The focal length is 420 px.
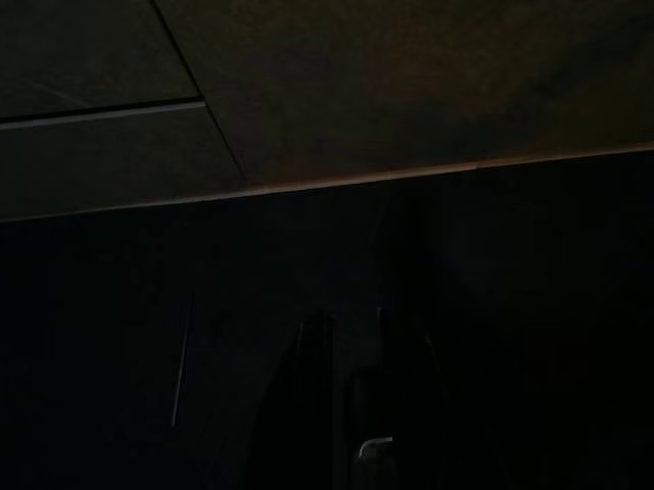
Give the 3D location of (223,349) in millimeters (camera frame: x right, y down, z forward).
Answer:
(-173, 168, 658)

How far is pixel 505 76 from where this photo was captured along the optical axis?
1.390 ft

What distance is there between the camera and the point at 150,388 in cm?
63.8

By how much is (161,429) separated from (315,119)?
50.3cm

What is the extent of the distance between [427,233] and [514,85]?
30.0cm

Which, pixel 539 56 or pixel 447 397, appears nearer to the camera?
pixel 447 397

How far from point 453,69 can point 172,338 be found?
1.819 feet

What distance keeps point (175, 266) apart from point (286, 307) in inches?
7.82

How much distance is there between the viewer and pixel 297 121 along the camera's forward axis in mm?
476

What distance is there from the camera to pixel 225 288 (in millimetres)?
685

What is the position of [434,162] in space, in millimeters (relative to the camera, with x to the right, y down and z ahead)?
(165, -131, 672)

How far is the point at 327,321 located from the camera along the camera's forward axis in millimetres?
100

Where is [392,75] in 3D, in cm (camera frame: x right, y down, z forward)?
(5.8, -16.3, 40.1)

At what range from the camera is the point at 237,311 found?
675 mm

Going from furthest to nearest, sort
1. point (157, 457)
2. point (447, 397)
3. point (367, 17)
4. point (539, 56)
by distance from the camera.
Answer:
point (157, 457) → point (539, 56) → point (367, 17) → point (447, 397)

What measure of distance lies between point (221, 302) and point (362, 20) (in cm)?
48.9

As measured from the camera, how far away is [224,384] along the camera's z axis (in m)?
0.642

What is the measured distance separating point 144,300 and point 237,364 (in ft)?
0.615

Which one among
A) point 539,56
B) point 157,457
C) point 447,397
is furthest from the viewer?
point 157,457

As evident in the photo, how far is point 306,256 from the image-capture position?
701 millimetres

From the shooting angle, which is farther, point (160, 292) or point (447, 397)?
point (160, 292)

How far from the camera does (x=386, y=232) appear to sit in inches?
27.53
